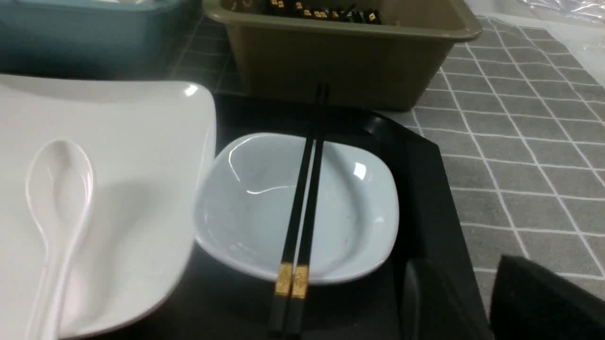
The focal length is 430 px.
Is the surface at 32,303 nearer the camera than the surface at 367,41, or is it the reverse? The surface at 32,303.
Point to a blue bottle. Not in view.
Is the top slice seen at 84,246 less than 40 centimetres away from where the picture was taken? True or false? Not found.
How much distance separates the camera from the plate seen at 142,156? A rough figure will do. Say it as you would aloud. Thirty-two centimetres.
